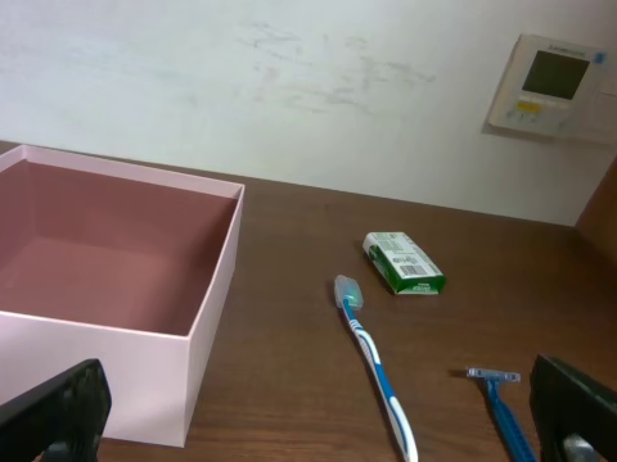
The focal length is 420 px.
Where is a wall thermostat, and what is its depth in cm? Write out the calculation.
Location: (550, 81)
Edge pixels: (536, 133), (557, 41)
Apparent size = √((557 - 536)² + (133 - 41)²) = 94 px
True size ≈ 12.5 cm
Depth = focal length · true size / apparent size = 420 · 12.5 / 94 = 55.9 cm
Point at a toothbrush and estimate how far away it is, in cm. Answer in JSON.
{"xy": [347, 290], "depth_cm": 39.6}
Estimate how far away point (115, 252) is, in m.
0.396
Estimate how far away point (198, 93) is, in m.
0.559
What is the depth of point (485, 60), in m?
0.565
